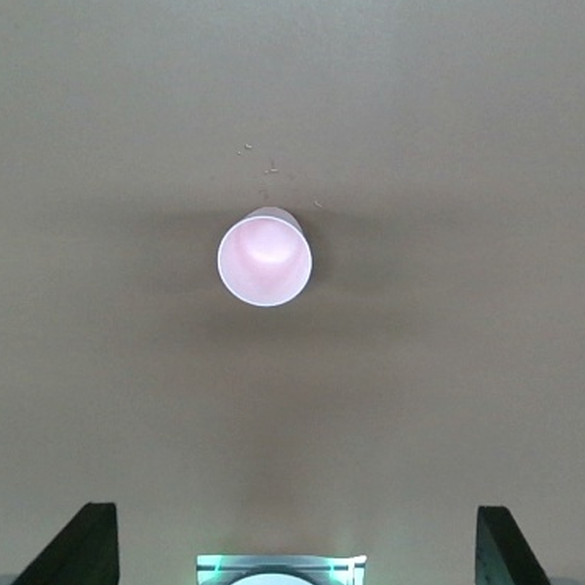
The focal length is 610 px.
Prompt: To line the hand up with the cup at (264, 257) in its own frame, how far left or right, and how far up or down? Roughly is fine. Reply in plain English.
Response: The alignment correction needed for the cup at (264, 257) in the end effector's frame is 6 centimeters left and 6 centimeters up.

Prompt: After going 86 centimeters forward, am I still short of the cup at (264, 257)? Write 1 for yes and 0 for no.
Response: 0

